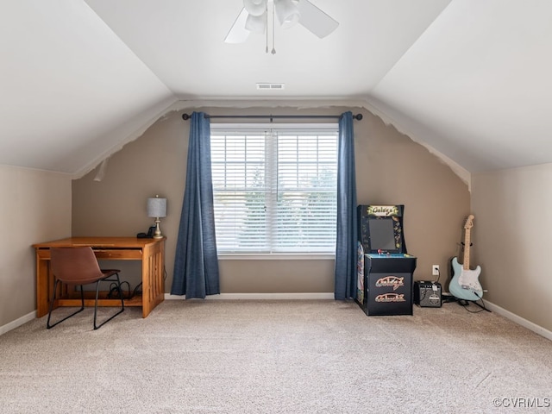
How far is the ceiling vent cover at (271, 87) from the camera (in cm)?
347.5
